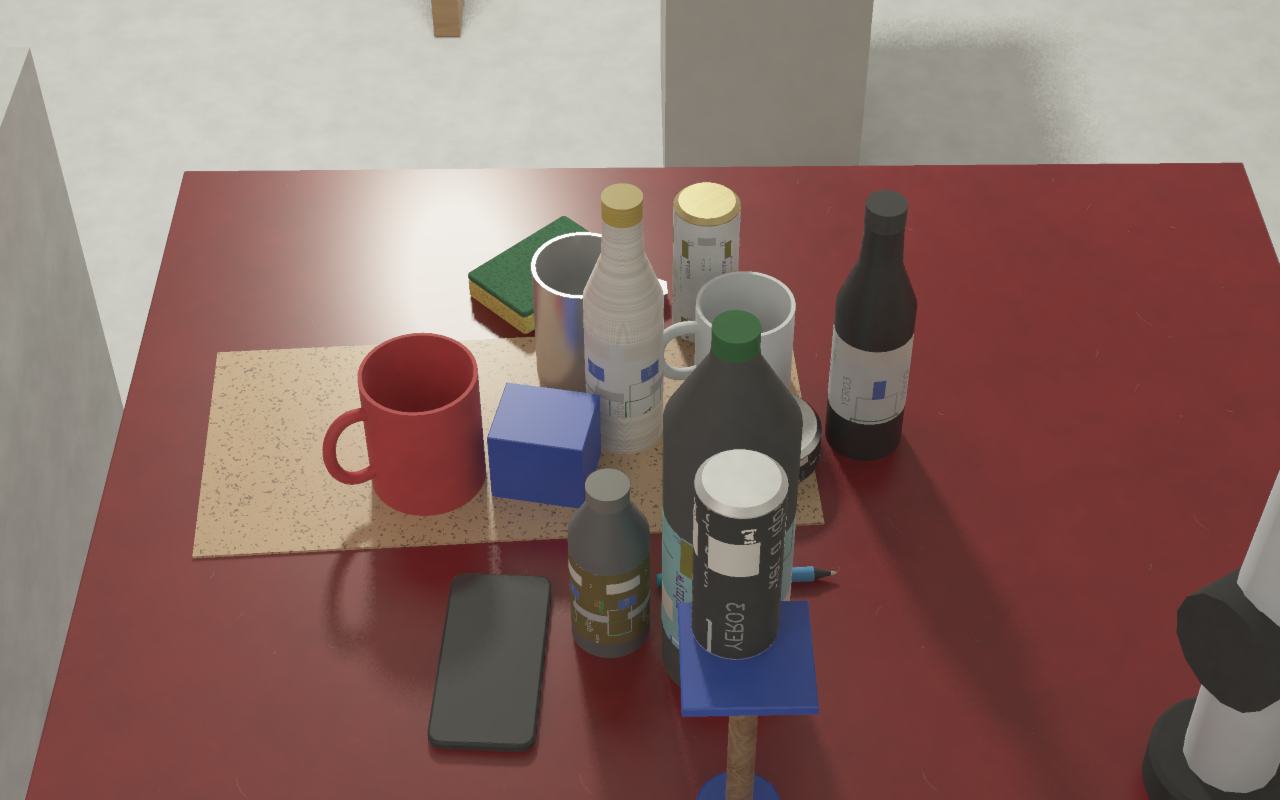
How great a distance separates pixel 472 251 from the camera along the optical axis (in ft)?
5.68

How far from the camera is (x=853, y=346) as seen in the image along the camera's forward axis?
1.47 metres

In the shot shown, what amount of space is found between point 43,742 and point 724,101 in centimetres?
179.0

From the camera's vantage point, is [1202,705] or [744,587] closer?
[744,587]

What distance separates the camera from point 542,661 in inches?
55.06

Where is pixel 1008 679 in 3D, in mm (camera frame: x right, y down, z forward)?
(258, 196, 1395)

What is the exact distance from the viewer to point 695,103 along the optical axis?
9.622 feet

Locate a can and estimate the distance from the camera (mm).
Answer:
(702, 244), 1560 mm

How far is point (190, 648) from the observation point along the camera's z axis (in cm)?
141.7

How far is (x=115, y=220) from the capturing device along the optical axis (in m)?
3.08

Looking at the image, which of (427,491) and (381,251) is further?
(381,251)

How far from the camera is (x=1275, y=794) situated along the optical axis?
128.4 cm

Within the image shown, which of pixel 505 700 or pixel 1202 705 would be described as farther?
pixel 505 700

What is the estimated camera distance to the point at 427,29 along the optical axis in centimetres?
345.5

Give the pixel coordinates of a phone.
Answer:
[491, 663]

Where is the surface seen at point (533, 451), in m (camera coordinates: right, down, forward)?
(-0.079, 0.038, 1.474)

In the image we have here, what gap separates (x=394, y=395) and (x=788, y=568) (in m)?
0.37

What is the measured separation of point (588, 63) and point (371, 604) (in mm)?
2066

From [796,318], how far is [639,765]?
46.9cm
